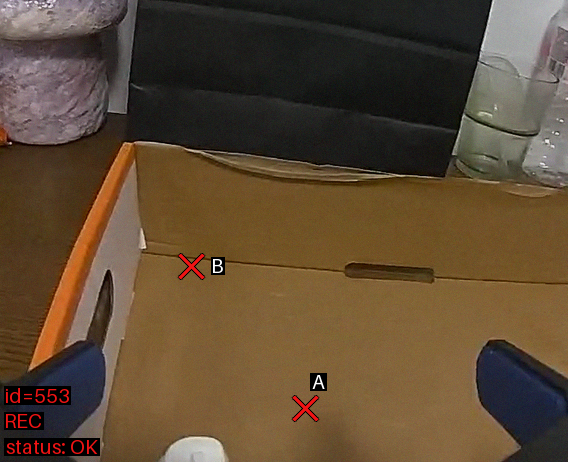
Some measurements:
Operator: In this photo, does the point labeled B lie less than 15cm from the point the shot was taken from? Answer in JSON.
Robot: {"value": false}
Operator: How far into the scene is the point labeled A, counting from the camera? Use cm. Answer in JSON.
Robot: {"value_cm": 26.3}
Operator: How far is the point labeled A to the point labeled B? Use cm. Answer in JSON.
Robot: {"value_cm": 12.0}
